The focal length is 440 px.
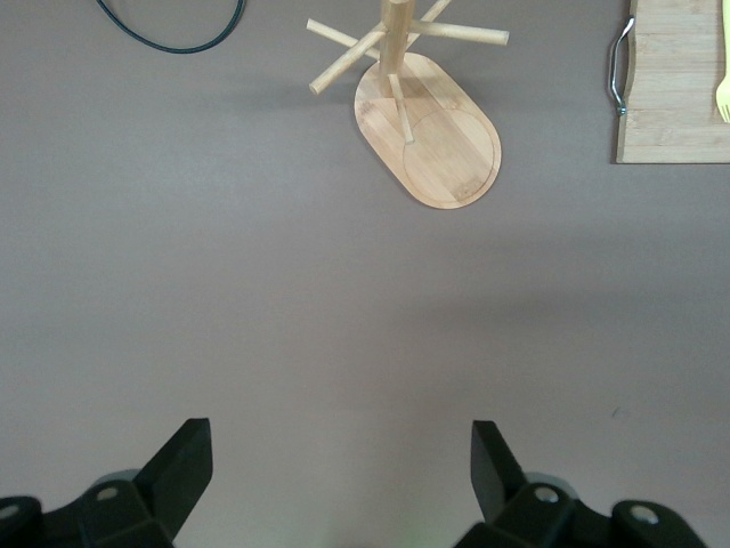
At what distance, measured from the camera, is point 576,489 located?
673mm

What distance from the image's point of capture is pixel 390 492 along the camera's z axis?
2.217 feet

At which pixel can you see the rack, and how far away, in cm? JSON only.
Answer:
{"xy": [439, 143], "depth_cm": 57.6}

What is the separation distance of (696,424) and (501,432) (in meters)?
0.291

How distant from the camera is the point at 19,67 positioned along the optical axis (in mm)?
572

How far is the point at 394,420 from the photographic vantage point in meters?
0.655

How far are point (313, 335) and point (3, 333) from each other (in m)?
0.448

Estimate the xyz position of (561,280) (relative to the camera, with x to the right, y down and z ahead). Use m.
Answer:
(0.271, 0.002, 0.617)

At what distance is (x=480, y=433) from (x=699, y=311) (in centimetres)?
64.8

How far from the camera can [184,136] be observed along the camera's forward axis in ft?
1.923

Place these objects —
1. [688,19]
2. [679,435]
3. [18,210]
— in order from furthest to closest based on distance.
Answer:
[679,435]
[18,210]
[688,19]

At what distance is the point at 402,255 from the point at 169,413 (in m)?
0.417

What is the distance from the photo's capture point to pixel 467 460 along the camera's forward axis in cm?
66.6

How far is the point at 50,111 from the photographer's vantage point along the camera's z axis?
1.907 ft

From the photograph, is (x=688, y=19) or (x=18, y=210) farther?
(x=18, y=210)

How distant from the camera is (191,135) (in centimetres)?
58.6

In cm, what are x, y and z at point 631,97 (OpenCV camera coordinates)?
(33.5, -23.1, 55.9)

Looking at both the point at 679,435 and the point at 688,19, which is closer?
the point at 688,19
